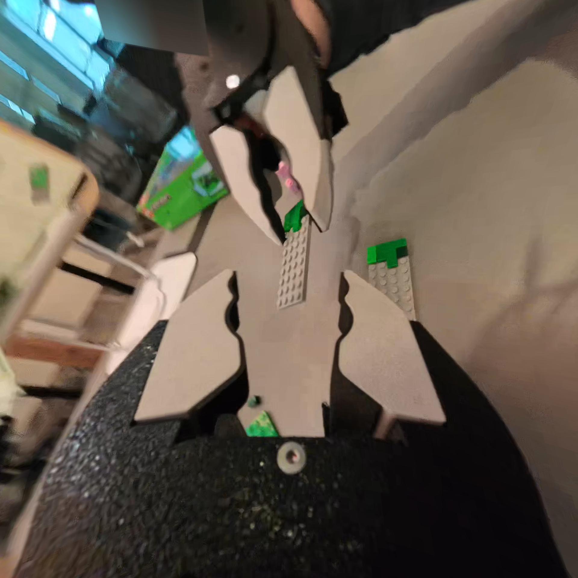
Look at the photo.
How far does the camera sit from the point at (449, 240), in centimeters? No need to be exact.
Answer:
18cm
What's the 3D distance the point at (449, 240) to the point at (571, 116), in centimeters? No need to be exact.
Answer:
11cm
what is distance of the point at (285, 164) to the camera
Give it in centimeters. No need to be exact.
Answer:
33cm
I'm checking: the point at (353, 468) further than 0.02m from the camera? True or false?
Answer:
True
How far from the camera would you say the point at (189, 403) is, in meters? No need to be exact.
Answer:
0.06m
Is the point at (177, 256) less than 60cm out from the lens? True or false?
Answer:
True
